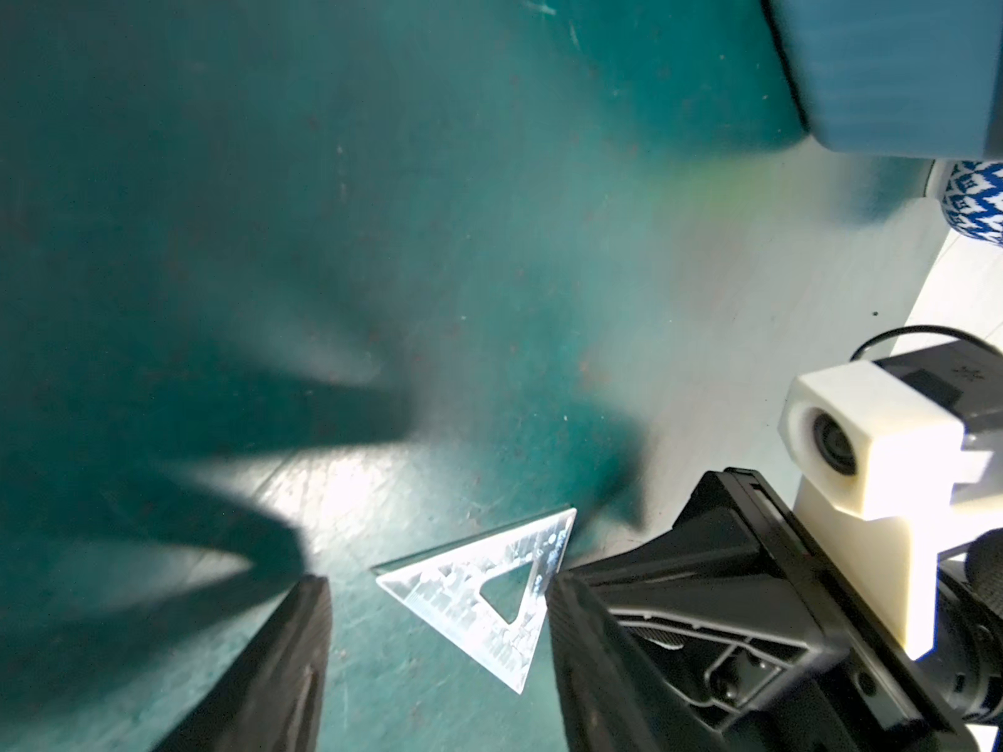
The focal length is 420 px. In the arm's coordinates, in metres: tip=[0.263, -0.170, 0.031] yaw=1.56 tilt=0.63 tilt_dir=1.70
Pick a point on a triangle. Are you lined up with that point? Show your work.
Triangle: pixel (492, 599)
Spot straight below the gripper: (393, 539)
Gap right in the image ≈ 0.038 m
Gap up in the image ≈ -0.048 m
Image right, in the arm's axes = (cos(yaw), sin(yaw)) = (cos(1.56), sin(1.56)) = (0.011, 1.000)
Image up, in the arm's axes = (-sin(yaw), cos(yaw)) = (-1.000, 0.011)
Move = gap right × image right + gap up × image up = 0.038 × (0.011, 1.000) + (-0.048) × (-1.000, 0.011) = (0.048, 0.037) m
Goal = tip + move = (0.263, -0.170) + (0.048, 0.037) = (0.311, -0.133) m
Length of the move = √(0.048² + 0.037²) = 0.061 m
Lined up (within 0.02 m)? 0.061 ≥ 0.02, so no
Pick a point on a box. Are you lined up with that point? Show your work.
Box: pixel (888, 79)
Spot straight below the gripper: (393, 539)
Gap right in the image ≈ 0.165 m
Gap up in the image ≈ 0.111 m
Image right, in the arm's axes = (cos(yaw), sin(yaw)) = (cos(1.56), sin(1.56)) = (0.011, 1.000)
Image up, in the arm's axes = (-sin(yaw), cos(yaw)) = (-1.000, 0.011)
Move = gap right × image right + gap up × image up = 0.165 × (0.011, 1.000) + 0.111 × (-1.000, 0.011) = (-0.109, 0.166) m
Goal = tip + move = (0.263, -0.170) + (-0.109, 0.166) = (0.154, -0.004) m
Length of the move = √((-0.109)² + 0.166²) = 0.199 m
Lined up (within 0.02 m)? 0.199 ≥ 0.02, so no
